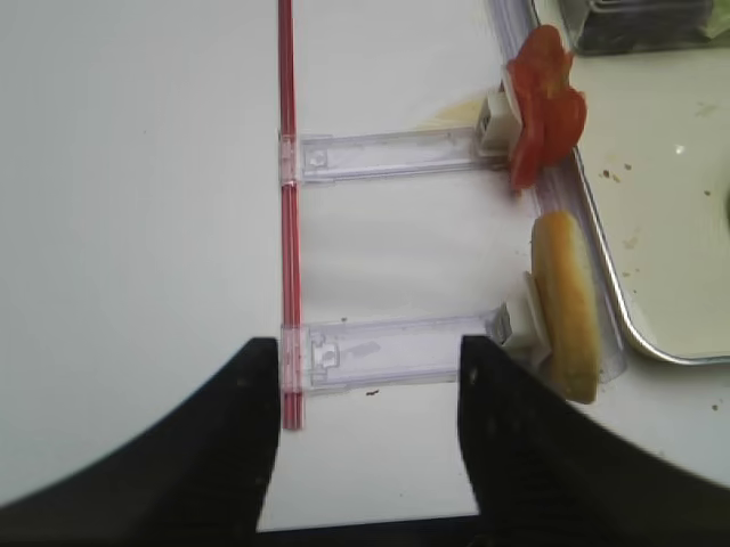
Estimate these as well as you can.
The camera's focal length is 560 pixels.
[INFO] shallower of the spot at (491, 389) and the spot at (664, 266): The spot at (491, 389)
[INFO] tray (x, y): (660, 228)
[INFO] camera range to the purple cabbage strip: Not in the image
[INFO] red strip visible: Yes
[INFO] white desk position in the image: (126, 171)
